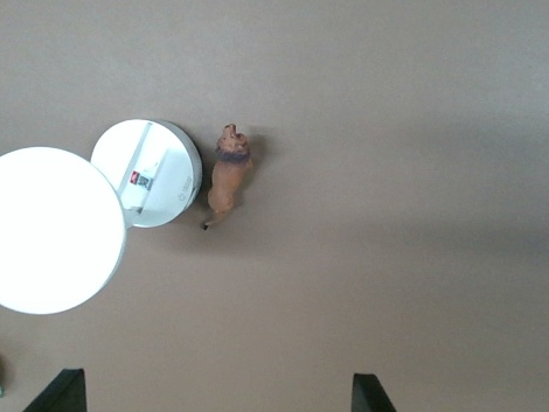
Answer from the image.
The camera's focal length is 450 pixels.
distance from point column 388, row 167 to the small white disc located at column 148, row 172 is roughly 10.2 inches
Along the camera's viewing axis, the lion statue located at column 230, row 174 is 17.6 inches out.
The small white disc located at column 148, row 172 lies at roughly 19.4 inches from the camera.
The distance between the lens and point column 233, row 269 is 20.9 inches.
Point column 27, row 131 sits 20.6 inches from the camera.
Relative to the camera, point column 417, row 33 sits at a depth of 18.1 inches.
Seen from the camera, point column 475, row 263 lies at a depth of 19.8 inches.
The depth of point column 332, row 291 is 20.7 inches.
